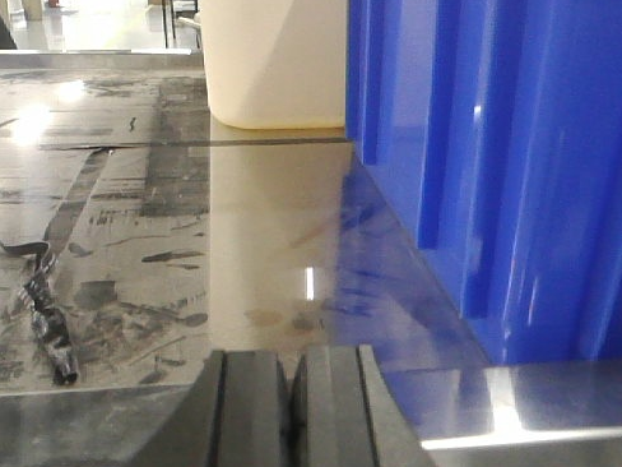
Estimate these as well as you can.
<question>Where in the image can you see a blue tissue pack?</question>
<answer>Not in this picture.</answer>
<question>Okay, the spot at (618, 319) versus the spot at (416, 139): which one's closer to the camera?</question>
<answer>The spot at (618, 319).</answer>
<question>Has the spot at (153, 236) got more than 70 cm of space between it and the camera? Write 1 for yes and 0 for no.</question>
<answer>0</answer>
